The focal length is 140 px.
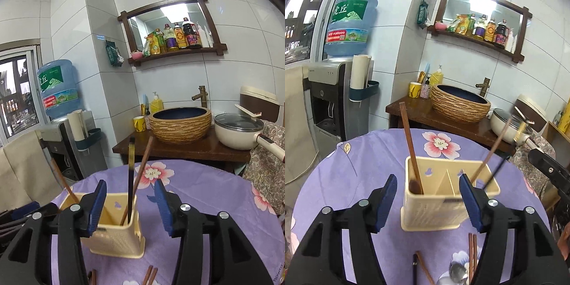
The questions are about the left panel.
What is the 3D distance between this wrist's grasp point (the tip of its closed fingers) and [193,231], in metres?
0.08

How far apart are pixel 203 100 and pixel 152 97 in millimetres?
430

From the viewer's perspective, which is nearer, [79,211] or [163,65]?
[79,211]

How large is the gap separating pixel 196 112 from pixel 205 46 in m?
0.48

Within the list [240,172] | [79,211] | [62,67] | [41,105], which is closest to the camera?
[79,211]

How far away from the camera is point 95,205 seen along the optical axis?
0.08 meters

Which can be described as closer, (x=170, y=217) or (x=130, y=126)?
(x=170, y=217)

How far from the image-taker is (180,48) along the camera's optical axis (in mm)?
739

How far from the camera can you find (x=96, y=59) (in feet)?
2.26

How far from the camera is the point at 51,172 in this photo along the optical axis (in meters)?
0.90

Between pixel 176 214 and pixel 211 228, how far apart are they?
0.03 metres

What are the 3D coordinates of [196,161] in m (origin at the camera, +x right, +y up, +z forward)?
(0.273, -0.095, 0.641)

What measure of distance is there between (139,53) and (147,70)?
0.17 metres

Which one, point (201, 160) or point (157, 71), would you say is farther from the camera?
point (157, 71)

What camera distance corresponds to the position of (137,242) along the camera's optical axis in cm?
19.2

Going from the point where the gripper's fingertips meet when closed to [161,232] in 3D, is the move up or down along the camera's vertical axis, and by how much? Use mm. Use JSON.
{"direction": "down", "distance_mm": 177}

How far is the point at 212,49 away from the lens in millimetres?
657

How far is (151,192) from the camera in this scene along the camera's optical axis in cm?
41.9

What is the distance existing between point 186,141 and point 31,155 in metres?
1.05

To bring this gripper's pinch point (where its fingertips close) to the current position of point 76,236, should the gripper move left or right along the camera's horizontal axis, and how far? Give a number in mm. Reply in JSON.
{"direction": "left", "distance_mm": 25}

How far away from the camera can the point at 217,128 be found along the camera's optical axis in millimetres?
583

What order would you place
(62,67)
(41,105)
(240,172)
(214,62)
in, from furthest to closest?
(41,105) → (214,62) → (62,67) → (240,172)

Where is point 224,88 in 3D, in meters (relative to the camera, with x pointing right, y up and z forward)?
(0.604, 0.398, 0.793)

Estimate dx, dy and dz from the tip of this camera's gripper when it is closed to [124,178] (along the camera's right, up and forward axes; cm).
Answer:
(-5.9, -9.7, 37.8)

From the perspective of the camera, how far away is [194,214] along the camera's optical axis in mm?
74

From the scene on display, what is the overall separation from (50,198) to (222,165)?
126.1cm

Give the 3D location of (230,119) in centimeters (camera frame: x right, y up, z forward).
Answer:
(45.2, 12.1, 57.5)
